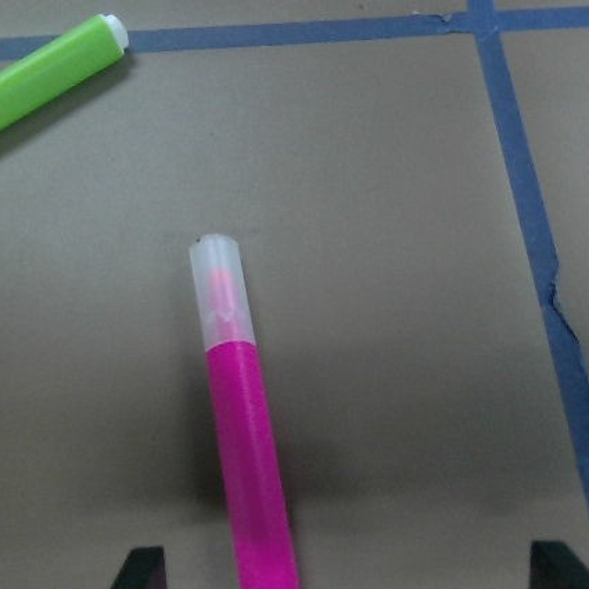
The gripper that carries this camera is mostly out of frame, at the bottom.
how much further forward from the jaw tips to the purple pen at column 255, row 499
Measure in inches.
Something like 0.6 in.
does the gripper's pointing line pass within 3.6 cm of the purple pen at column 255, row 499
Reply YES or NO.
YES.
